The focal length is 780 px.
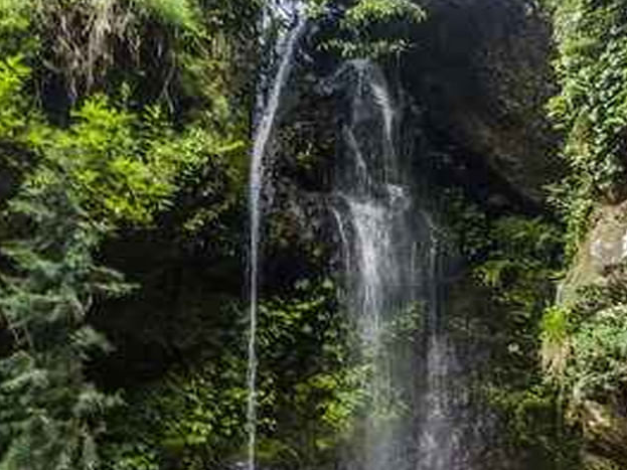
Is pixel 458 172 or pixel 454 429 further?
pixel 458 172

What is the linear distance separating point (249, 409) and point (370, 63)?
5087 millimetres

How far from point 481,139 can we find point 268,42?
3.18m

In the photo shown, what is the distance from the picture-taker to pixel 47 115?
775 cm

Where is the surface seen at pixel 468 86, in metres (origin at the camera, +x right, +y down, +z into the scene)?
(2.13, -2.04, 10.61)

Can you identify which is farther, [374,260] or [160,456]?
[374,260]

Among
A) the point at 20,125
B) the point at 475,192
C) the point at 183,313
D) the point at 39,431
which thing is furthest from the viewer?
the point at 475,192

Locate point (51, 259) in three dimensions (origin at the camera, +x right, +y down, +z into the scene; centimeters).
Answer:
(-196, 18, 605)

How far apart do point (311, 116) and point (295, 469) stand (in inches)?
176

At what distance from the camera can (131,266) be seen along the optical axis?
319 inches

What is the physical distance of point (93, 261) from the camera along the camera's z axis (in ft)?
23.6

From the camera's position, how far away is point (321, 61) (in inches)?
442

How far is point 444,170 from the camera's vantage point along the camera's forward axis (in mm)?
10709

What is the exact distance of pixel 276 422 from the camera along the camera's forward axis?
8626 mm

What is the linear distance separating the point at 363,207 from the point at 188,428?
350 centimetres

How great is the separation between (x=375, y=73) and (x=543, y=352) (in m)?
4.86

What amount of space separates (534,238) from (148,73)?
508cm

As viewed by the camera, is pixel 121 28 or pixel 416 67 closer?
pixel 121 28

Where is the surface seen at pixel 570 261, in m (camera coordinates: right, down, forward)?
(2.63, 0.27, 7.87)

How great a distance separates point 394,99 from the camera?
10817mm

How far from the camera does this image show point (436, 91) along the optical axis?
1083cm

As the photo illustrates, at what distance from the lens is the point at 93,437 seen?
641 cm

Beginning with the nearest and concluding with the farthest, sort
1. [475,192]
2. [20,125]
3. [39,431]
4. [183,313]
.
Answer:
[39,431] → [20,125] → [183,313] → [475,192]
